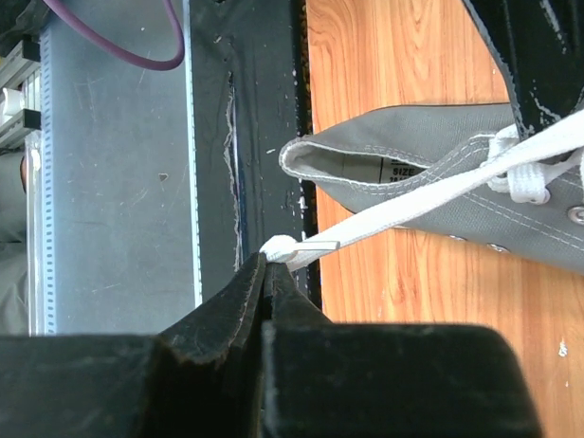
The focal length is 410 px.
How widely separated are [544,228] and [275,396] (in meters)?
0.16

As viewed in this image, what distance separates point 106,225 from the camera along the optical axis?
47.8 centimetres

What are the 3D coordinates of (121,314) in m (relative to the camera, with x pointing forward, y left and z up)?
(0.451, 0.191, -0.107)

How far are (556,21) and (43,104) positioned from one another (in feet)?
2.29

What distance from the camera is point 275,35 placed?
1.013ft

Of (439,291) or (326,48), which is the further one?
(326,48)

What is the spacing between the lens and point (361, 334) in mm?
34

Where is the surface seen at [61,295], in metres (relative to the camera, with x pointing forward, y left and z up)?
(0.562, 0.325, -0.107)

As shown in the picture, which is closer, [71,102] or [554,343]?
[554,343]

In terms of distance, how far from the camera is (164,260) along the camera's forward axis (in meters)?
0.40

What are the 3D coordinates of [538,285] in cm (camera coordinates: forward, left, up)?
(19.7, -11.9, -3.2)

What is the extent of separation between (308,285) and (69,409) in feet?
0.86

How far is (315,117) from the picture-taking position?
28.5cm

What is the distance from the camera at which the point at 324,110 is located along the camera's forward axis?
0.28 metres

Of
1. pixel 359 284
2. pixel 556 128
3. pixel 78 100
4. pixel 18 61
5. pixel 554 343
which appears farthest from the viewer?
pixel 18 61

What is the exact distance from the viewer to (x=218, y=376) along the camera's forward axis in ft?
0.17

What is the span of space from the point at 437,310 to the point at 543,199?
0.398 ft

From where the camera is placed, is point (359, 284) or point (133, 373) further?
point (359, 284)

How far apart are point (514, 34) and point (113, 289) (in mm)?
462

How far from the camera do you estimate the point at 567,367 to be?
19.0 centimetres

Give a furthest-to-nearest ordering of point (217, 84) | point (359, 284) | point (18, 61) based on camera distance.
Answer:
point (18, 61)
point (217, 84)
point (359, 284)

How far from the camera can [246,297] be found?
103 mm

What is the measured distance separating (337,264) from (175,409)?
231 mm
